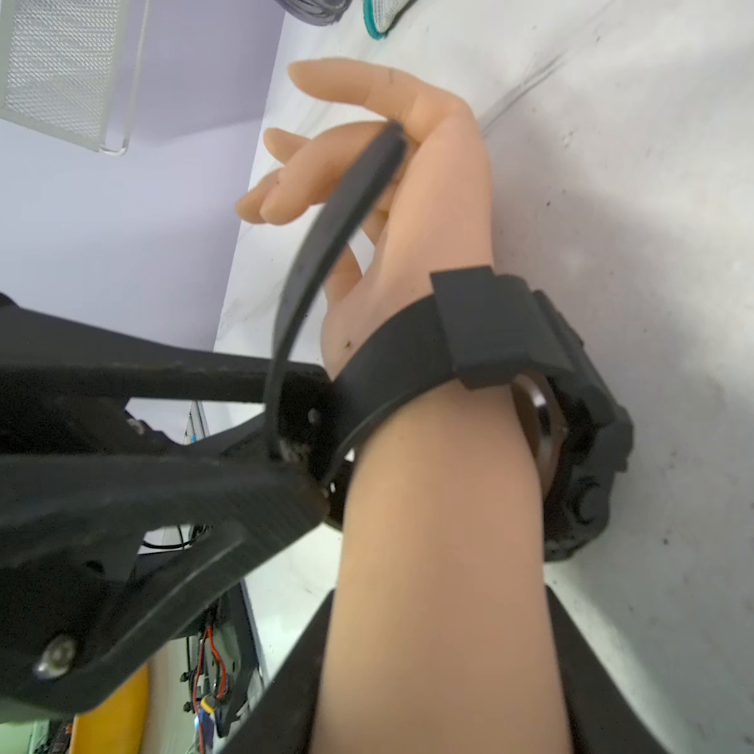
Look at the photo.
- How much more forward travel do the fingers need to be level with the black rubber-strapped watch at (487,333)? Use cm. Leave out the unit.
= 0.6
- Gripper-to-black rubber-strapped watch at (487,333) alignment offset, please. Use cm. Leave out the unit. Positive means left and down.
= [-0.8, -6.0]
